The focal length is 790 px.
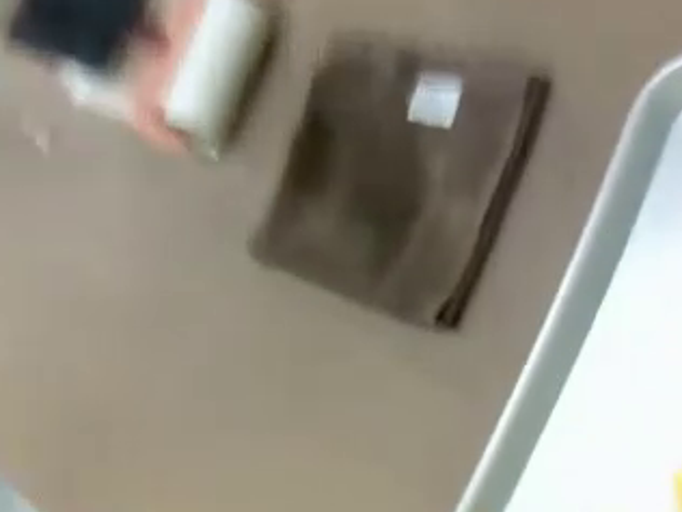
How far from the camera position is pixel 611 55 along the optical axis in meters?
0.424

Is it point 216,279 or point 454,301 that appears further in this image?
point 216,279

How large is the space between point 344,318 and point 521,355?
0.131 metres

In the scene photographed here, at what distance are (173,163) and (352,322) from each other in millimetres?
252

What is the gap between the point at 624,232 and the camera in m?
0.389

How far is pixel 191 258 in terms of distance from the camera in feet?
2.057

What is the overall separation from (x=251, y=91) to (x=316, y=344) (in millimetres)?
217

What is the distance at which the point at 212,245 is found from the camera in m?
0.611

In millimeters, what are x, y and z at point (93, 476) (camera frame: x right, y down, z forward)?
(-220, 194, 657)

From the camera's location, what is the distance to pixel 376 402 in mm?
483

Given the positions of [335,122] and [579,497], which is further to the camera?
[335,122]

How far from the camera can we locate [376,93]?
520 mm

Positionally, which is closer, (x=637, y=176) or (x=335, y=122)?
(x=637, y=176)

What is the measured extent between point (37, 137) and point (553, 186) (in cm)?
62.7

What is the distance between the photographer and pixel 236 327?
0.577 metres

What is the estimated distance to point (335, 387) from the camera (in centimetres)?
50.6

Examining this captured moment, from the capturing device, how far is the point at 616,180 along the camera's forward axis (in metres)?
0.377

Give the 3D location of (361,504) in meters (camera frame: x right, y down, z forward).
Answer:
(0.014, 0.154, 0.474)

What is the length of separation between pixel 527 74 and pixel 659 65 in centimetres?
7.8

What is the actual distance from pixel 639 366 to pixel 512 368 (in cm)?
7.6

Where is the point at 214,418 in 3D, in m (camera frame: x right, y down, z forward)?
(-0.094, 0.120, 0.572)
